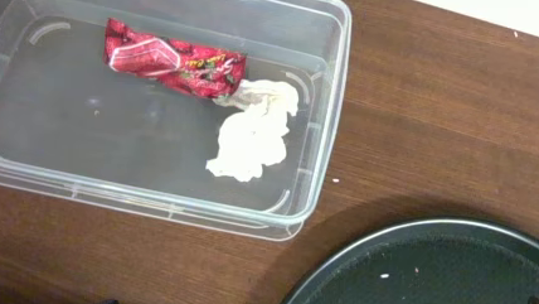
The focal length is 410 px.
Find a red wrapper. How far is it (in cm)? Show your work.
Pixel: (202, 71)
Edges: (105, 44), (239, 80)
Apparent span = sqrt((239 - 105)^2 + (80 - 44)^2) = 139 px
Physical span ≈ 13.2 cm
Depth = focal length * physical span / apparent span = 410 * 13.2 / 139 = 38.9 cm
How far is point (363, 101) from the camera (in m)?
0.42
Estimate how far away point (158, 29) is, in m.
0.41
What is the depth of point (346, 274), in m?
0.36
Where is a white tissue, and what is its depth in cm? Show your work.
Pixel: (255, 129)
Edges: (246, 180), (258, 81)
Apparent span = sqrt((258 - 246)^2 + (180 - 81)^2) = 100 px
Physical span ≈ 9.3 cm
Depth = focal length * physical span / apparent span = 410 * 9.3 / 100 = 38.1 cm
